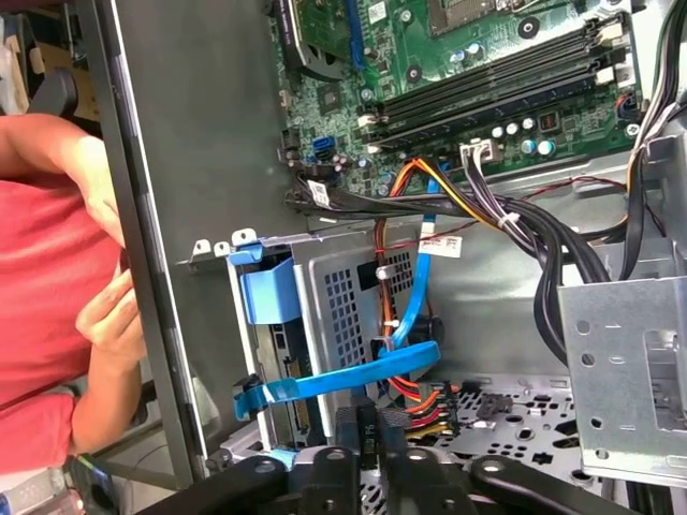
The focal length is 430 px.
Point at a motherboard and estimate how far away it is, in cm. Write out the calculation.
Location: (390, 81)
Endpoints: (279, 98), (641, 98)
Size in the image = 641 - 279 = 362 px
Physical size ≈ 25.4 cm
Depth = focal length * physical size / size in the image = 430 * 25.4 / 362 = 30.2 cm
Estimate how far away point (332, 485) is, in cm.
9.6
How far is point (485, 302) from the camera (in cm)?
30.8
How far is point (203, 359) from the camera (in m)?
0.252
